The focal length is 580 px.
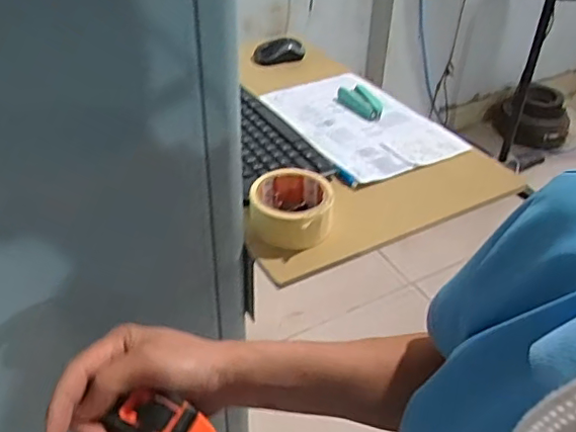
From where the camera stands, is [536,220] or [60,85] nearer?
[536,220]

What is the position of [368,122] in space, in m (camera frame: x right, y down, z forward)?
(0.128, -0.147, 0.909)

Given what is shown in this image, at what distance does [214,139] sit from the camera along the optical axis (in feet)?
1.813

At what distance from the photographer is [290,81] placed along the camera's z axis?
1.121 meters

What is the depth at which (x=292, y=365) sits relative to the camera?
0.476 metres

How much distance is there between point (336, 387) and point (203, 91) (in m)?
0.285

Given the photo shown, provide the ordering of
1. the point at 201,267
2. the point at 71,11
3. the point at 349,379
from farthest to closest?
the point at 201,267 > the point at 349,379 > the point at 71,11

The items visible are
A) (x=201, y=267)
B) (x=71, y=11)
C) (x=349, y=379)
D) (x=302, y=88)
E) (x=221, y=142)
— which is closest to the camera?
(x=71, y=11)

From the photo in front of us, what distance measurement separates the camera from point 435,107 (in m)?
2.738

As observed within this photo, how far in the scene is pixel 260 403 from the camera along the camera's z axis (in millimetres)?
479

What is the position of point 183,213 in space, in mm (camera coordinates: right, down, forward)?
(-106, -2, 589)

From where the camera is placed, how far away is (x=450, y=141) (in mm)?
868

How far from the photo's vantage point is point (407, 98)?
2.646 meters

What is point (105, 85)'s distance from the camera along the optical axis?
459 mm

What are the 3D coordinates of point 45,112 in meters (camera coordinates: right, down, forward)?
(-0.188, -0.080, 0.447)

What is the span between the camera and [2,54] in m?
0.399

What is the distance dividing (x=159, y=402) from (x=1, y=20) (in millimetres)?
289

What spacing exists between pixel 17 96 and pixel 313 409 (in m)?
0.345

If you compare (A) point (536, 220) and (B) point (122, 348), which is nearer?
(A) point (536, 220)

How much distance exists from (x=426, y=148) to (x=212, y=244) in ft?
1.263

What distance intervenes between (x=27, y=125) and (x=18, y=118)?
0.035 ft

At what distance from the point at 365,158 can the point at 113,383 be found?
0.519 meters

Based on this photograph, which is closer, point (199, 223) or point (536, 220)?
point (536, 220)
